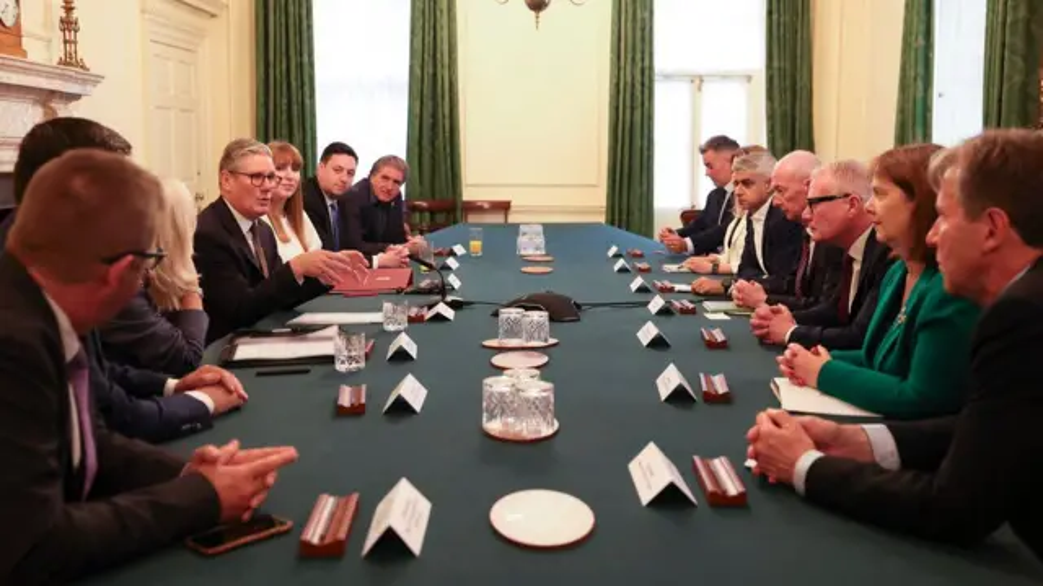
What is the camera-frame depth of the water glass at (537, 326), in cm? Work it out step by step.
Opposite edges: (536, 310), (536, 342)
True size parallel to the image plane ≈ 9.3 cm
Size in pixels = 342 - 310 = 32 px
Focal length ≈ 910 px
Depth = focal length · true size / size in pixels = 910 · 9.3 / 32 = 264.5 cm
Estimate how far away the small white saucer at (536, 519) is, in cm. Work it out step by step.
Opposite edges: (488, 518), (595, 518)
True size parallel to the image plane ≈ 15.3 cm
Size in pixels = 595 - 488 = 107 px
Depth = focal length · true size / size in pixels = 910 · 15.3 / 107 = 130.1 cm
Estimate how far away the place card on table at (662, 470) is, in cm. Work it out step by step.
Opposite edges: (653, 441), (693, 505)
True size parallel to the image plane ≈ 11.8 cm
Size in pixels = √((693 - 653)² + (505 - 441)²) = 75 px
Depth = focal length · true size / size in pixels = 910 · 11.8 / 75 = 143.2 cm
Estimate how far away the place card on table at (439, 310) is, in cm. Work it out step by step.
Opposite edges: (425, 315), (455, 315)
True size parallel to the image plane ≈ 9.8 cm
Size in pixels = 455 - 425 = 30 px
Depth = focal length · true size / size in pixels = 910 · 9.8 / 30 = 297.3 cm
